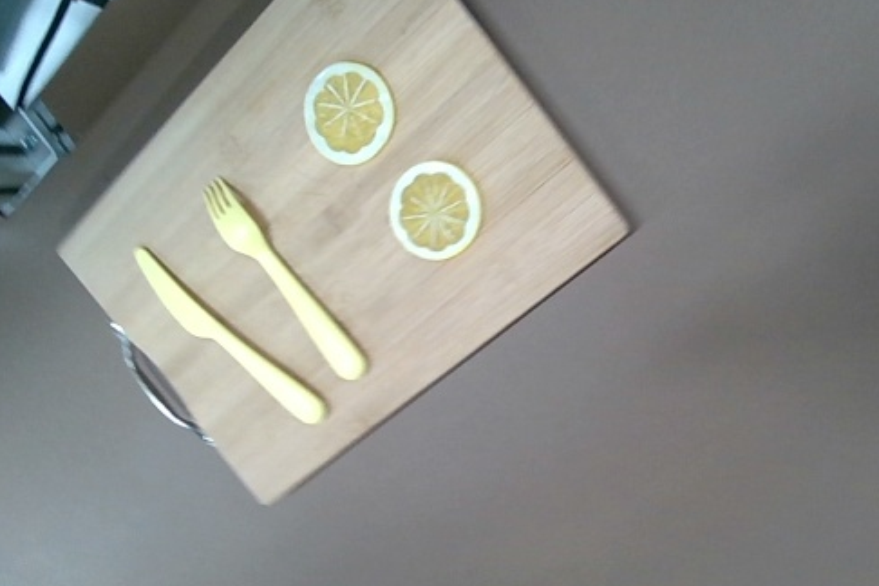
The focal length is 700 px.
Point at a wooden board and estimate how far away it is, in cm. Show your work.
Location: (342, 205)
Endpoints: (215, 67), (446, 373)
Span in pixels = √((446 − 215)² + (373 − 67)²) = 383 px
Actual span ≈ 24.5 cm
Depth = focal length × actual span / span in pixels = 700 × 24.5 / 383 = 44.8 cm
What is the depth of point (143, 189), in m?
0.471
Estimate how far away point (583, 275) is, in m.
0.436
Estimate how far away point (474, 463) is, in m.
0.486
